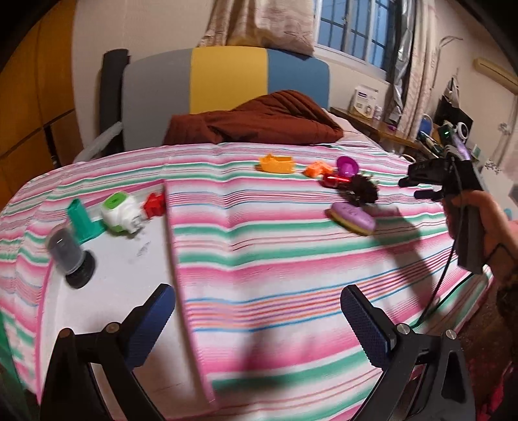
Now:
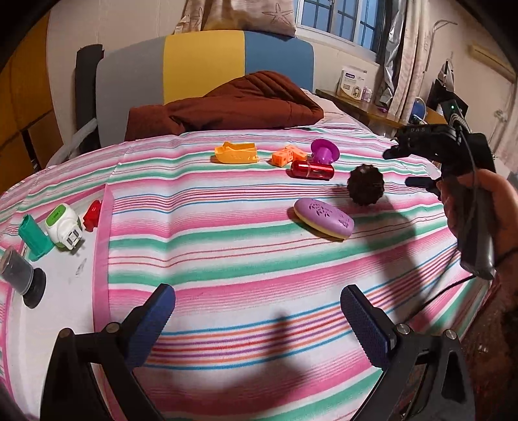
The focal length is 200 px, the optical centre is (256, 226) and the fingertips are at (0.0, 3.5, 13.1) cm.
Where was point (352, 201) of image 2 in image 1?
[371, 206]
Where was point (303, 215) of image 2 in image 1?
[337, 215]
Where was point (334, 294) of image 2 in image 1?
[367, 271]
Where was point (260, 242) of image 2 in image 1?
[308, 233]
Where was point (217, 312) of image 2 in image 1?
[282, 282]
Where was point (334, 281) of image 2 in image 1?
[366, 263]
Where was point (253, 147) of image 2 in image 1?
[291, 160]
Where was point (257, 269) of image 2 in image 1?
[308, 252]
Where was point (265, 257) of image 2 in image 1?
[313, 244]
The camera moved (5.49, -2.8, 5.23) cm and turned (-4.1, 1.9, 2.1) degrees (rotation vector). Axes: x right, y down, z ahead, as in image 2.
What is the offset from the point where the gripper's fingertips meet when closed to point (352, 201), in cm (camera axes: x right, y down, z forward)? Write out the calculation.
In image 1: (371, 206)
Lens distortion: too large to triangulate
Depth: about 27.7 cm
Right of the camera: about 14.5 cm
Down from the camera: about -3.9 cm
From the fingertips = (right, down, depth) - fingertips = (14.5, -3.9, 27.7) - (0.0, 3.5, 13.1) = (14.5, -7.4, 14.6) cm
Would the fingertips close on that exact spot? no
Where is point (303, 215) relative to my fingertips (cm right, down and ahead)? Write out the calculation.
In image 1: (337, 215)
Lens distortion: too large to triangulate
Depth: about 21.8 cm
Right of the camera = (x - centre x) * depth / focal length = (303 - 256) * 21.8 / 200 = 5.1 cm
Down from the camera = (y - centre y) * depth / focal length = (215 - 226) * 21.8 / 200 = -1.2 cm
From the fingertips = (right, down, depth) - fingertips = (5.1, -1.2, 21.8) - (0.0, 3.5, 13.1) = (5.1, -4.7, 8.7) cm
Would the fingertips close on that exact spot? no
